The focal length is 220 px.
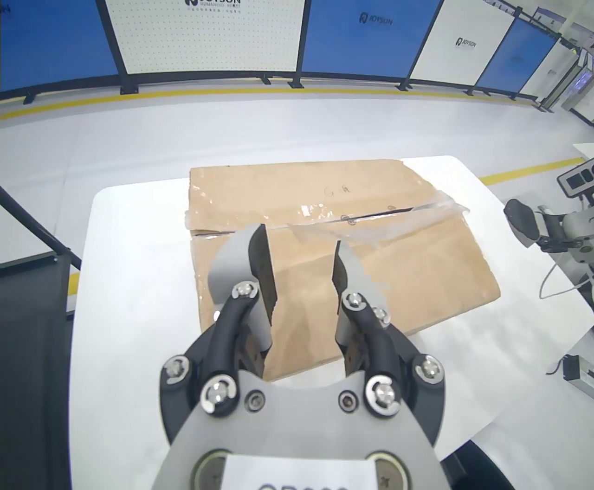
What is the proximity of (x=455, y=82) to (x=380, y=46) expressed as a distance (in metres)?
1.427

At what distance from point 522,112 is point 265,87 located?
4.069 m

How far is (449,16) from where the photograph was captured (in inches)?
81.34

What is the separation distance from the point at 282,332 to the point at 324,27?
2626 millimetres

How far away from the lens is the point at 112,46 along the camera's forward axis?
1.429 metres

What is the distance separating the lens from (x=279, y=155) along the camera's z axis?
5.075 ft

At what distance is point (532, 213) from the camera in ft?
0.788

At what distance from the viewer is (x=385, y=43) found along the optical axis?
214.4 cm

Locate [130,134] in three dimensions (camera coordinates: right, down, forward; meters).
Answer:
(-1.149, -0.734, 1.412)

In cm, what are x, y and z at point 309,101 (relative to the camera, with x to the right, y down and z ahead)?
(5.9, -133.4, 203.2)

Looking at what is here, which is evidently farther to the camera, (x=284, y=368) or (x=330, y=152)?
(x=330, y=152)

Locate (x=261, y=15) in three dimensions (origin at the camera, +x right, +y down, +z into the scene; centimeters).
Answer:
(-33.5, -181.0, 163.7)

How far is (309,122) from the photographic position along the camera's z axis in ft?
6.053

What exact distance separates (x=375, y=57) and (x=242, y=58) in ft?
4.572

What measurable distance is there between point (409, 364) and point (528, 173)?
308.4 centimetres

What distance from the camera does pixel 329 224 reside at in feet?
0.770

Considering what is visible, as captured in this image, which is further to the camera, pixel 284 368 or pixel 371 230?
pixel 371 230

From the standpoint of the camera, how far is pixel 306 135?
1.731 metres

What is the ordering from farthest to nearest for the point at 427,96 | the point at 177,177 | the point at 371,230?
the point at 427,96
the point at 177,177
the point at 371,230

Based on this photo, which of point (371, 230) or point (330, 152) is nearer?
point (371, 230)

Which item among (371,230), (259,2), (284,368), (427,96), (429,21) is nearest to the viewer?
(284,368)

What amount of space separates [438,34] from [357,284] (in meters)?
3.445

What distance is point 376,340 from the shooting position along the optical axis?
7.5 cm
